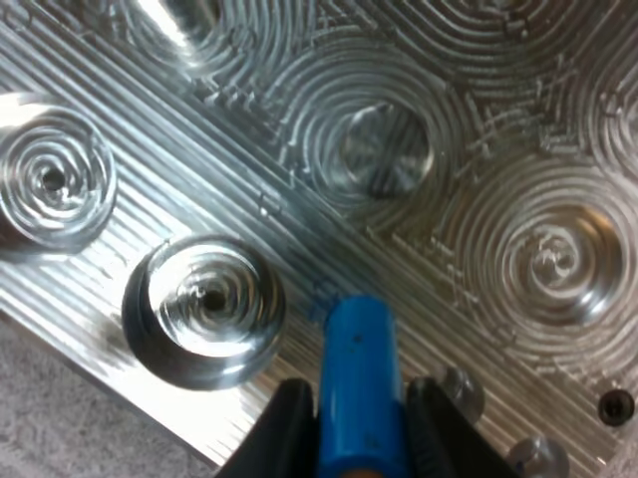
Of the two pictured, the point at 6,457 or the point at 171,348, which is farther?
the point at 6,457

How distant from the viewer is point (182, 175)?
0.147 metres

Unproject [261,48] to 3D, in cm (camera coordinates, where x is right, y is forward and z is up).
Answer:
(-1.5, 14.4, 4.8)

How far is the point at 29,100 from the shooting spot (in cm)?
14.1

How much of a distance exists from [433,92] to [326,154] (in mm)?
30

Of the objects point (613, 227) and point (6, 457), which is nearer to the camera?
point (613, 227)

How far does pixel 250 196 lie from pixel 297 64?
1.33 inches

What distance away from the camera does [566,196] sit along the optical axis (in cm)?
15.7

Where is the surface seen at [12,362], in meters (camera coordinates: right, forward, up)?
(-0.103, 0.201, -0.038)

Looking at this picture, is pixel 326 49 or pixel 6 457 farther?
pixel 6 457

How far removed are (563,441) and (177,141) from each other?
0.419 ft

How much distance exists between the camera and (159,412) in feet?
0.506

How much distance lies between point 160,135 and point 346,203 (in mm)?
48

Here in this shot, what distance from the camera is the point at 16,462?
8.09 inches

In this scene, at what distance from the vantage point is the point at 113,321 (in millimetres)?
151

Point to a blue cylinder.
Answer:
(359, 378)

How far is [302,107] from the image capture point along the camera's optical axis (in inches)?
5.80

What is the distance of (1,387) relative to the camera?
20.2 centimetres
